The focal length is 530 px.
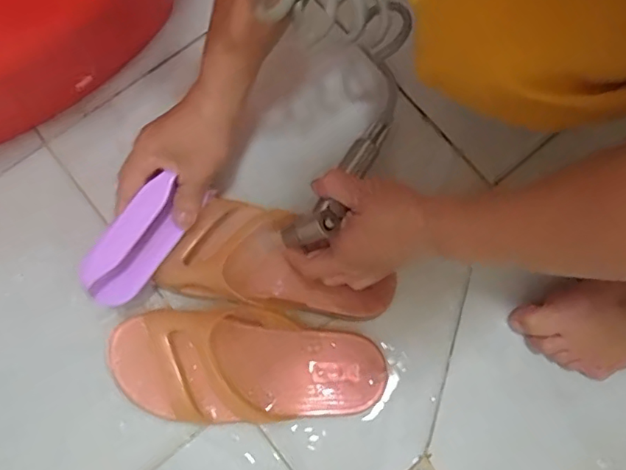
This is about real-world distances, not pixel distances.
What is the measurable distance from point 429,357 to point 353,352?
0.070 m

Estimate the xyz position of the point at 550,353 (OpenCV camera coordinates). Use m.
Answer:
(0.203, 0.101, 0.451)

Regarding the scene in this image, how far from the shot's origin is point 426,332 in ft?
1.546

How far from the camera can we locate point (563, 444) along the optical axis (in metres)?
0.461

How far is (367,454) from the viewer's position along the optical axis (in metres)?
0.449

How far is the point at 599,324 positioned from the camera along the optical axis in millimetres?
423

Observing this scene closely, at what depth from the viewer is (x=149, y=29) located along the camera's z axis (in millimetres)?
521

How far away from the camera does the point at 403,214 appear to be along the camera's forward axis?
38.6cm

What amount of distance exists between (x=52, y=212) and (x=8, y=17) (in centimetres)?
16.5

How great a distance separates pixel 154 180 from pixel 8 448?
251 mm

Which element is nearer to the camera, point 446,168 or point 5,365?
point 5,365

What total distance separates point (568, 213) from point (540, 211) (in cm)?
1.6

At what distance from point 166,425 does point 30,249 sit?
0.650 feet

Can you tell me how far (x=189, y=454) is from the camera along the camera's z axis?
17.52 inches

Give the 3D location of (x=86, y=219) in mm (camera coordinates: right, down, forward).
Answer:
(-208, -14, 486)

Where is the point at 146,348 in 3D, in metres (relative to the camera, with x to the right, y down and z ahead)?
(-0.142, 0.097, 0.450)

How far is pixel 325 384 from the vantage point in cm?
44.4

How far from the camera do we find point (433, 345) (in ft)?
1.536

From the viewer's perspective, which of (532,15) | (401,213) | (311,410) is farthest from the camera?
(311,410)

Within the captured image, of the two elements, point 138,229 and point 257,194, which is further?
point 257,194

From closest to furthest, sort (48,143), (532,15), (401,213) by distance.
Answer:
(532,15)
(401,213)
(48,143)

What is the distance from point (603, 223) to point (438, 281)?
8.29 inches

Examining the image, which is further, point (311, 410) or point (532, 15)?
point (311, 410)
